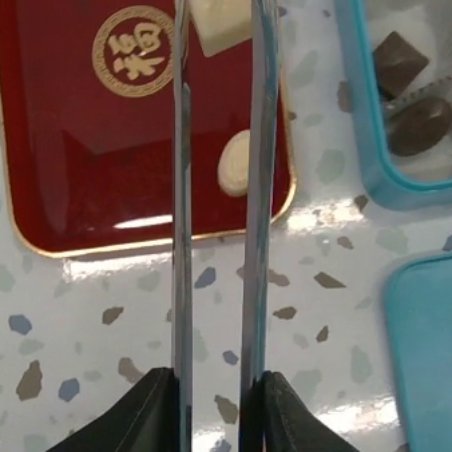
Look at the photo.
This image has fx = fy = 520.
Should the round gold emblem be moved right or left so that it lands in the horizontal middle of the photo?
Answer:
right
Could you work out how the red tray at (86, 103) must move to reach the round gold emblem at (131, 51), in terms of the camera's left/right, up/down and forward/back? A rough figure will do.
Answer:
right 3 cm; up 3 cm; back 0 cm
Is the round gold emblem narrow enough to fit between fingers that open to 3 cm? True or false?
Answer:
false
